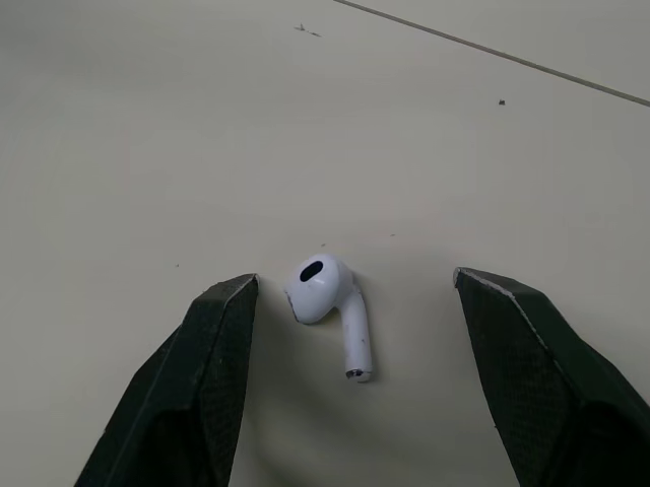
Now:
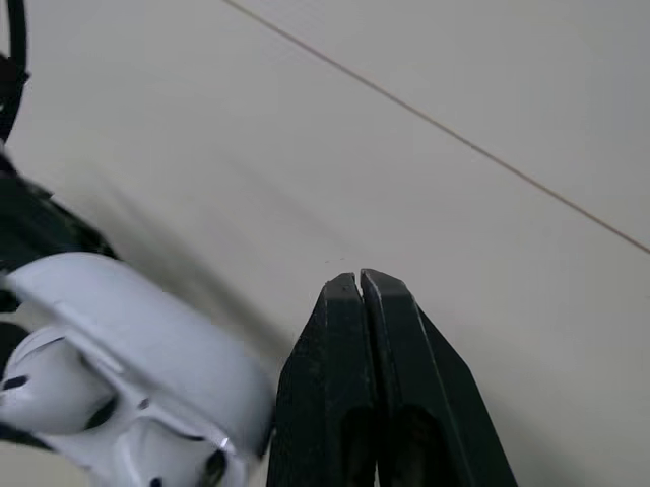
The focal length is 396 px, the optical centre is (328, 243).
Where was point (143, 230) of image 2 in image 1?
out of view
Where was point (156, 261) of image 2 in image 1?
out of view
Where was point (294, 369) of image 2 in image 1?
on the gripper
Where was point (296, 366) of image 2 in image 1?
on the gripper
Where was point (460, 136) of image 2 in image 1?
out of view
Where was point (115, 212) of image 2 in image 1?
out of view
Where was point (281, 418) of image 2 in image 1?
on the gripper
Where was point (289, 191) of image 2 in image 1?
out of view
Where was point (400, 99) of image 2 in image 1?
out of view
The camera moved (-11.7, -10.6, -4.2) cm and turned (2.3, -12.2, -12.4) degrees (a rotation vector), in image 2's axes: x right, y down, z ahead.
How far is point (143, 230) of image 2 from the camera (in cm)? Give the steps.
Same point in image 1: out of view, so can't triangulate
Depth by eye ~ 25.4 cm
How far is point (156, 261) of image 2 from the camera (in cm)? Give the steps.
Same point in image 1: out of view, so can't triangulate
Depth by eye ~ 24.2 cm
